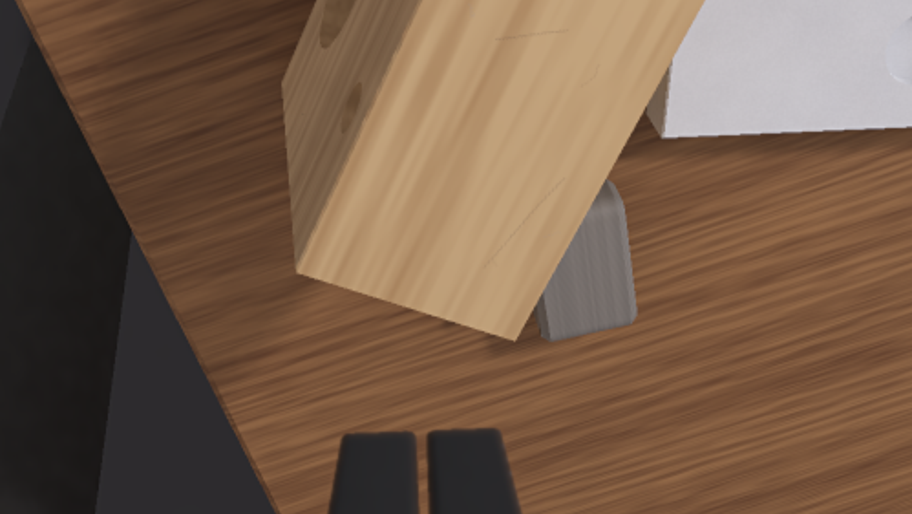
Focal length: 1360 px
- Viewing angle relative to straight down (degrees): 32
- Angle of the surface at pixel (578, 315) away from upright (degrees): 90
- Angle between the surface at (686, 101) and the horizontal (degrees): 0
